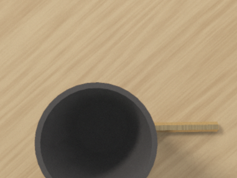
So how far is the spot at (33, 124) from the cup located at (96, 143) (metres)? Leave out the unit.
0.052
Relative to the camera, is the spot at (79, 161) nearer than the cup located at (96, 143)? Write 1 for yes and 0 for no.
1
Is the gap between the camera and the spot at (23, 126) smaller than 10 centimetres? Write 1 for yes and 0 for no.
0
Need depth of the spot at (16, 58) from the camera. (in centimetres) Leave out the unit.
27.9
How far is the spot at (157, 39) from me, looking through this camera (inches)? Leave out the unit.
11.0
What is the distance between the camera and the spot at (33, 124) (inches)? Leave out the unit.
11.0
